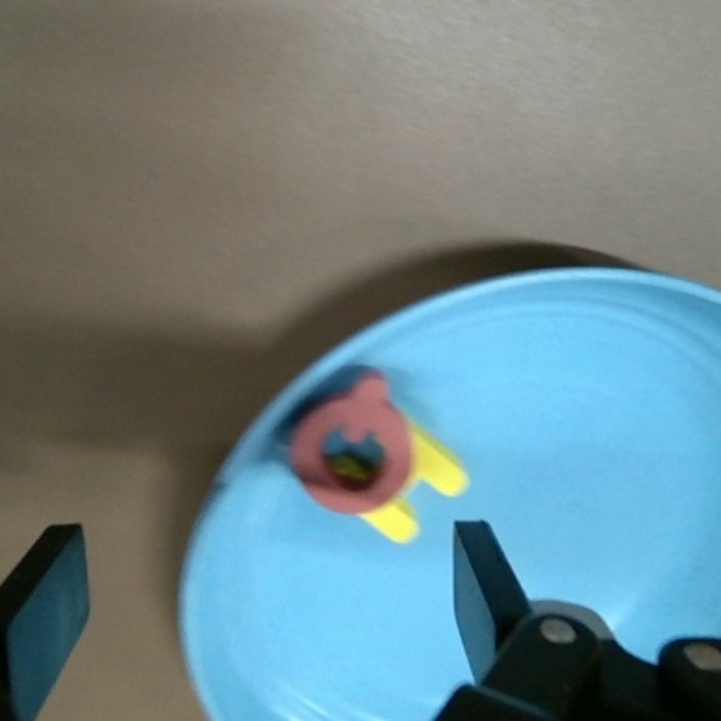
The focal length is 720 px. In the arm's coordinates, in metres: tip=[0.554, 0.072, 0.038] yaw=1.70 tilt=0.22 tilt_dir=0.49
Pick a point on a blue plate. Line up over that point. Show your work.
Blue plate: at (647, 462)
Spot straight below the gripper: (267, 472)
Offset right in the image ≈ 0.114 m
Offset up in the image ≈ -0.012 m
Image right, in the arm's axes = (cos(yaw), sin(yaw)) = (cos(1.70), sin(1.70)) = (-0.129, 0.992)
Image up, in the arm's axes = (-sin(yaw), cos(yaw)) = (-0.992, -0.129)
Move = offset right * image right + offset up * image up = 0.114 * (-0.129, 0.992) + (-0.012) * (-0.992, -0.129) = (-0.003, 0.115) m
New position = tip + move = (0.554, 0.072) + (-0.003, 0.115) = (0.551, 0.187) m
Distance to move = sqrt((-0.003)^2 + 0.115^2) = 0.115 m
Lined up before moving (within 0.02 m)? 0.115 >= 0.02, so no
